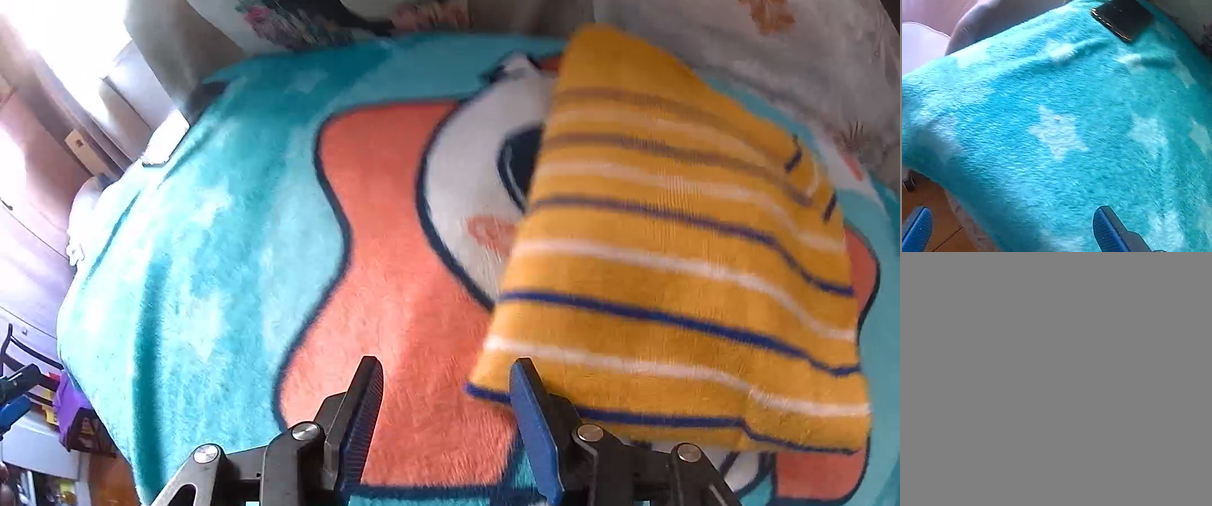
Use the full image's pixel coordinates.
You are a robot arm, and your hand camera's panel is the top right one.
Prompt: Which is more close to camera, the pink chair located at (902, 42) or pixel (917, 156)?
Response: Looks like pixel (917, 156).

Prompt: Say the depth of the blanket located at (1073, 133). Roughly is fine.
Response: 9 in or so.

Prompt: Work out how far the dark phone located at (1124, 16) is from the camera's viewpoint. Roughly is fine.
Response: Roughly 15 in.

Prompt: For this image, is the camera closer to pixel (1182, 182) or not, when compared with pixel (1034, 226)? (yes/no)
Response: No

